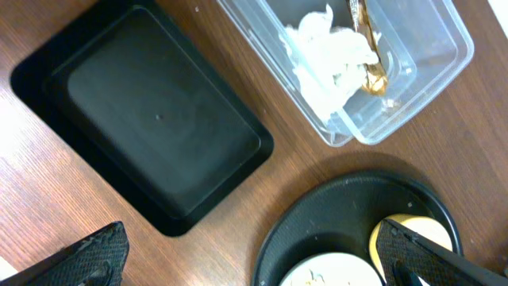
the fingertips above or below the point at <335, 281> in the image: Above.
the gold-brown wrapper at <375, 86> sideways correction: Right: 17.3 cm.
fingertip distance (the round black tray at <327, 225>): 33.7 cm.
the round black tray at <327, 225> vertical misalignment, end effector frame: Down: 21.7 cm.
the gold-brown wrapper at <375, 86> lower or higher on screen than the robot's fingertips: Higher.
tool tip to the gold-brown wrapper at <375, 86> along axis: 29.8 cm.
